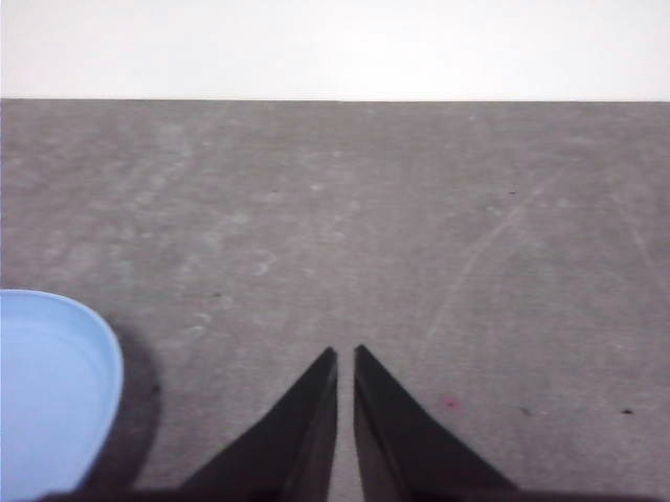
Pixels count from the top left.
- Find a blue plate. Give the pixel, then the depth in inches.
- x=47, y=392, 10.1 in
